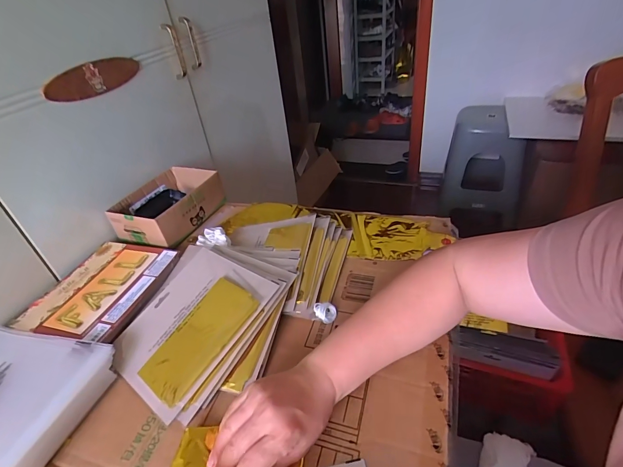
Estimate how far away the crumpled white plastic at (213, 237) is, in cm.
61.0
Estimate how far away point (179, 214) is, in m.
0.647
